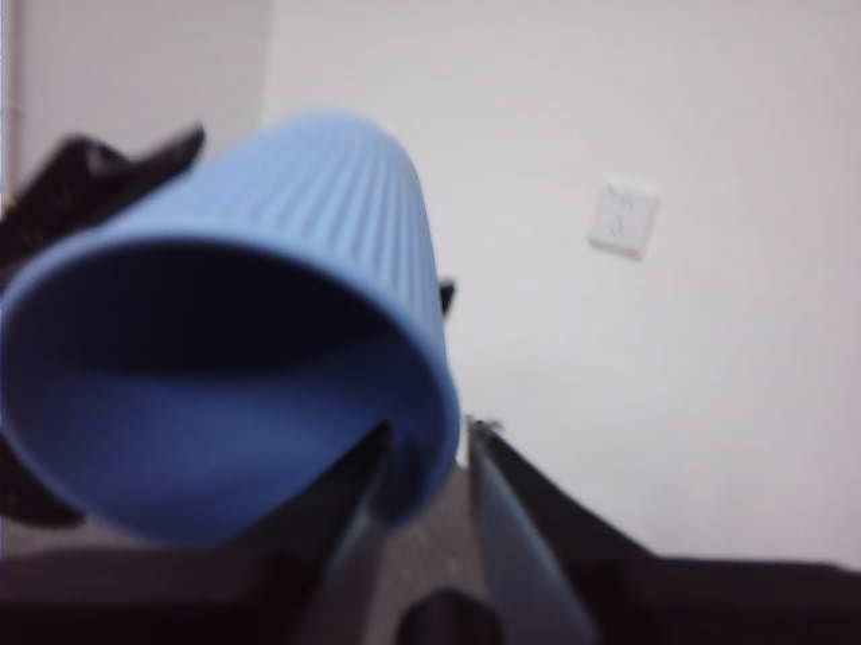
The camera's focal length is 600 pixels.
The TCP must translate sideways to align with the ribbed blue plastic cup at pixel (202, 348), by six centimetres left.
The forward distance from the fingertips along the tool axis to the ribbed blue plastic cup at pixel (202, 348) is three centimetres.
